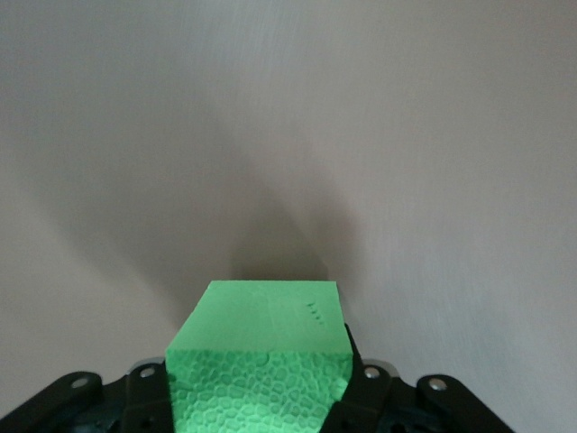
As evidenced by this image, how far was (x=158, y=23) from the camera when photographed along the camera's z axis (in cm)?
15.6

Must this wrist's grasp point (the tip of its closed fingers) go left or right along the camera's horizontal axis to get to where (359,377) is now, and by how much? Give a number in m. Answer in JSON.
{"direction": "right", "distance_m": 0.032}

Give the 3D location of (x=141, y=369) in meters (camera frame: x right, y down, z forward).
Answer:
(-0.050, 0.050, 0.115)

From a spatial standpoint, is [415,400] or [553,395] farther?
[553,395]

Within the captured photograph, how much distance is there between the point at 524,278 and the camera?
166 millimetres

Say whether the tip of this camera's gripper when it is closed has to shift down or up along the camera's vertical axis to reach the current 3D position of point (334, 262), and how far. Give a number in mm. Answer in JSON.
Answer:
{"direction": "up", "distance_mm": 42}

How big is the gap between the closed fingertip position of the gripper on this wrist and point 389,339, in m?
0.061

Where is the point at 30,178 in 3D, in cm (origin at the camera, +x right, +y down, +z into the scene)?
(-13.1, -2.1, 17.4)

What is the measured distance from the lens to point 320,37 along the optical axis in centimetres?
15.2

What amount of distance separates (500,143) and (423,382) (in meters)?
0.110

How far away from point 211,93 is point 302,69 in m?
0.043

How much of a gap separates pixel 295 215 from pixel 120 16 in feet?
0.393

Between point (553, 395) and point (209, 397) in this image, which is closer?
point (209, 397)

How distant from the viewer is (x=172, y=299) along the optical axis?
18.0cm

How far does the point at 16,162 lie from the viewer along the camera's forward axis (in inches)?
6.79

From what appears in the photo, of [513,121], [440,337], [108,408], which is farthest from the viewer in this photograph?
[440,337]

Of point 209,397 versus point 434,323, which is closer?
point 209,397

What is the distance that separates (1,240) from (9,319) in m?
0.045

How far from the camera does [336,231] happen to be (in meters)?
0.167

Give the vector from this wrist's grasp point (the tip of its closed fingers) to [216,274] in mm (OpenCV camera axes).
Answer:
(-27, -35, 12)

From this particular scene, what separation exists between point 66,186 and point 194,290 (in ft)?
0.269

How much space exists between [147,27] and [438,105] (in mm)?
135

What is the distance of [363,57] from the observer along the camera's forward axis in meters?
0.153

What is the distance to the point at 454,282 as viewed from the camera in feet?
0.552

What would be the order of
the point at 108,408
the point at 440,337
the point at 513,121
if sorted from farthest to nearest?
the point at 440,337
the point at 513,121
the point at 108,408

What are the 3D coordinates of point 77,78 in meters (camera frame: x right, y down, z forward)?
(-0.101, -0.067, 0.163)

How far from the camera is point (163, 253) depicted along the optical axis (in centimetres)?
17.6
